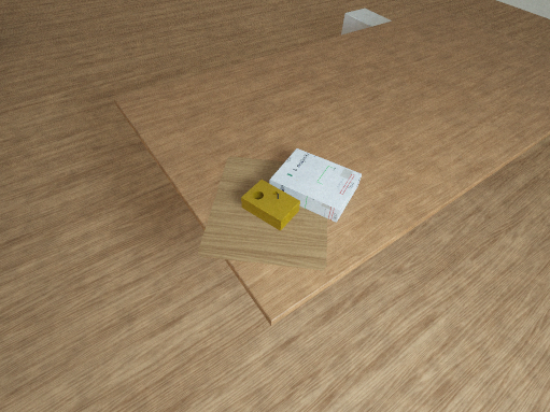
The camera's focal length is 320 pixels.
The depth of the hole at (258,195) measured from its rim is 26mm.
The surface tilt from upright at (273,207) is 90 degrees.
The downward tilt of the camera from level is 49 degrees.
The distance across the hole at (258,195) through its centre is 28mm.
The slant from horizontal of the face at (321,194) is 1 degree.
